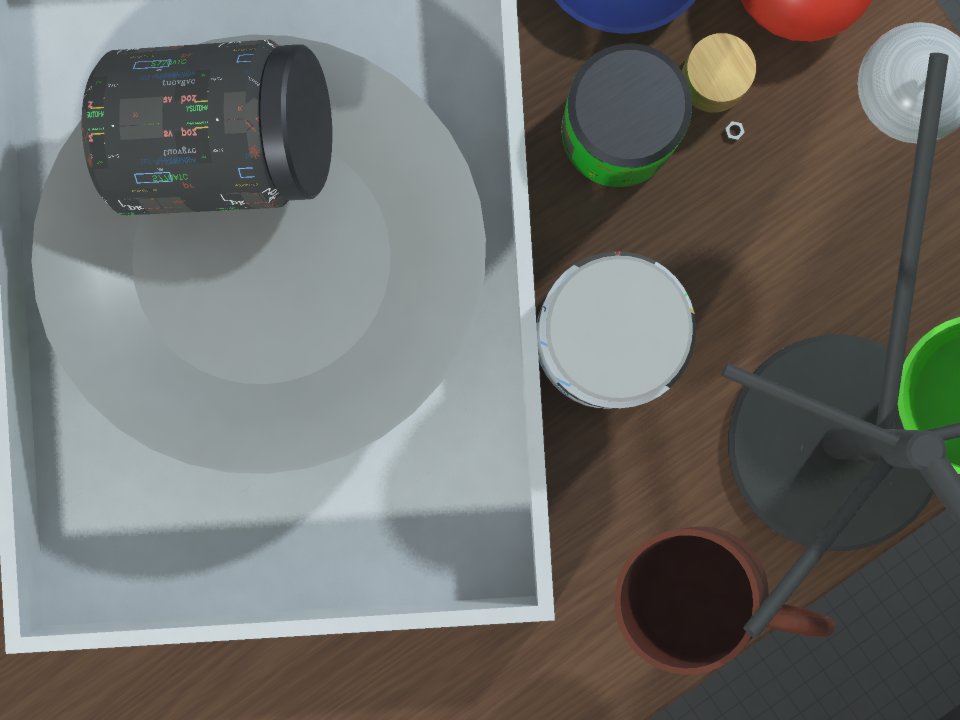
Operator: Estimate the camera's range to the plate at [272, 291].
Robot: roughly 1.36 m
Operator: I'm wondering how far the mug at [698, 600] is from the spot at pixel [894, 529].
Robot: roughly 0.17 m
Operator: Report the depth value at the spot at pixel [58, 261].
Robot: roughly 1.35 m
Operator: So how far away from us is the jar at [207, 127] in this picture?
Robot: roughly 1.27 m
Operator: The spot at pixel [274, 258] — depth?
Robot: roughly 1.36 m
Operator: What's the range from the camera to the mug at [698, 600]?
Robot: roughly 1.28 m
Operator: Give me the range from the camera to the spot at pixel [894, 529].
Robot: roughly 1.40 m
